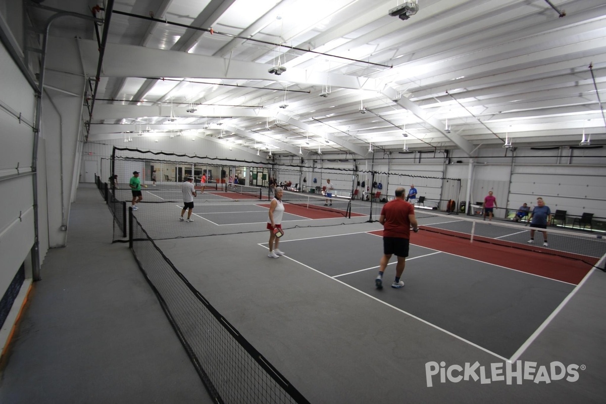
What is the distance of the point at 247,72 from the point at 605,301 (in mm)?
11319

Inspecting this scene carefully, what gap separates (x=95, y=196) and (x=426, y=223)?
21.4m

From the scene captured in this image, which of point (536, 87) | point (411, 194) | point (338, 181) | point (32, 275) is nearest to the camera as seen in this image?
point (32, 275)

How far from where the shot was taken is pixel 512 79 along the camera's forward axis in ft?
36.3

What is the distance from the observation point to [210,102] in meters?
18.8

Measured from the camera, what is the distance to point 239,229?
35.7 ft

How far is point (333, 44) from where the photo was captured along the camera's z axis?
31.9 feet

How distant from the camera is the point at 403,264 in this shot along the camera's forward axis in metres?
5.52

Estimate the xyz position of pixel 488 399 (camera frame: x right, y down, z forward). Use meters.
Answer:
(1.90, 2.02, 2.94)

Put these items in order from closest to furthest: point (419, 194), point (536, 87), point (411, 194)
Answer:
point (536, 87)
point (411, 194)
point (419, 194)

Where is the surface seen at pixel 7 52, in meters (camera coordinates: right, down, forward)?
(-3.15, -1.59, 3.07)

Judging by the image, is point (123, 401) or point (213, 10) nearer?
point (123, 401)

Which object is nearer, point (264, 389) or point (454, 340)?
point (264, 389)

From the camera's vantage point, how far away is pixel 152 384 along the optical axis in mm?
2902

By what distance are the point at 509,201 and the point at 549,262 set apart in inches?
498

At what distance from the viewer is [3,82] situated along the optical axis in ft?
9.52

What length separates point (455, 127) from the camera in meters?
18.6

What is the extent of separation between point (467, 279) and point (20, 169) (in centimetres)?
819

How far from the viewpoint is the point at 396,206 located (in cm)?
549

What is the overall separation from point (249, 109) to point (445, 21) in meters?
14.4

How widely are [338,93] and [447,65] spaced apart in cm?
596

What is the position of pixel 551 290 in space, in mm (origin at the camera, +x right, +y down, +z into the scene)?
(5236, 1859, 6066)

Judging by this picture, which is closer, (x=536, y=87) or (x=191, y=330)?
(x=191, y=330)
